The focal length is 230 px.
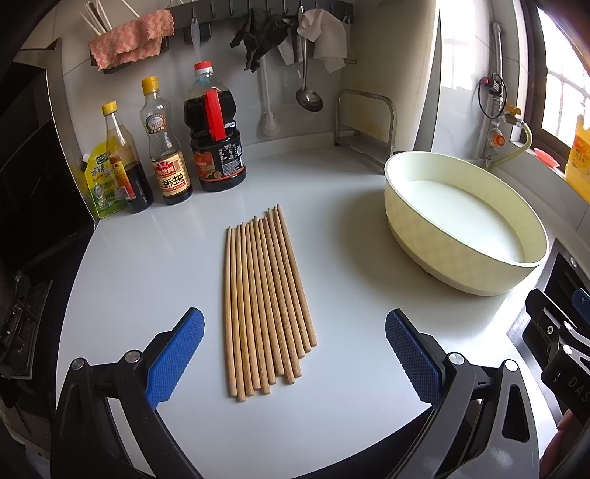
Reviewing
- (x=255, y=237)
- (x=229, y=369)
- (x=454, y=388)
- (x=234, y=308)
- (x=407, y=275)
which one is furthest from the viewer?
(x=255, y=237)

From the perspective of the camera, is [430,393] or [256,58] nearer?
[430,393]

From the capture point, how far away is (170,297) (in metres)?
0.242

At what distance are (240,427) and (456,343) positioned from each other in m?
0.223

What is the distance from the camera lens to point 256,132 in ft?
1.627

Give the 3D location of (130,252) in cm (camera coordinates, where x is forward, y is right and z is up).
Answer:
(30.5, -27.3, -1.0)

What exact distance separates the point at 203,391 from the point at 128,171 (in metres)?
0.409

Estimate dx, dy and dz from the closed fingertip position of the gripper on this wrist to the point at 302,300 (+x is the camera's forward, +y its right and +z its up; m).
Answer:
(0.100, 0.008, -0.022)

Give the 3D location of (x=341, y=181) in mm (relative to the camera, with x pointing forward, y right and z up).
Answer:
(421, 90, 126)

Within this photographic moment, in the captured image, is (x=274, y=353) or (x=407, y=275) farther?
(x=407, y=275)

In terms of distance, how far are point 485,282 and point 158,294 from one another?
0.386 m

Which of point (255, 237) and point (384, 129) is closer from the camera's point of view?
point (255, 237)

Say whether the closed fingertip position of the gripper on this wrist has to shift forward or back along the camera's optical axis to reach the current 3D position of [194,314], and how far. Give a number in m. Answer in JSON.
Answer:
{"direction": "back", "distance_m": 0.030}

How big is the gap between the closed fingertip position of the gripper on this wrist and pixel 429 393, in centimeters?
8.9

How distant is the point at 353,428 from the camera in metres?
0.136

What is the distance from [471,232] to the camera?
0.860ft

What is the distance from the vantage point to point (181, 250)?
0.992 feet

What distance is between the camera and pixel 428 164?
1.154 feet

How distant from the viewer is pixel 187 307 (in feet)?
0.761

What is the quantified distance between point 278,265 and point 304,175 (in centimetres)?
24.7

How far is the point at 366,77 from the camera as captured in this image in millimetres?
386

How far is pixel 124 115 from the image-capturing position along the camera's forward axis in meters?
0.331

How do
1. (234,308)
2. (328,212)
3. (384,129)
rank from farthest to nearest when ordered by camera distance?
(384,129) → (328,212) → (234,308)

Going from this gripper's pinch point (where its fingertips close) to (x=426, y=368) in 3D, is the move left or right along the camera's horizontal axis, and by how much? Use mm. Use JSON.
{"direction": "right", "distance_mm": 49}

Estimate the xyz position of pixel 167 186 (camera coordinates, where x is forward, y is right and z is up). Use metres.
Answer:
(0.371, -0.241, 0.115)

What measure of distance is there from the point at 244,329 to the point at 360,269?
0.486ft

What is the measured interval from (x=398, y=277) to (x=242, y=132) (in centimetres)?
46.4
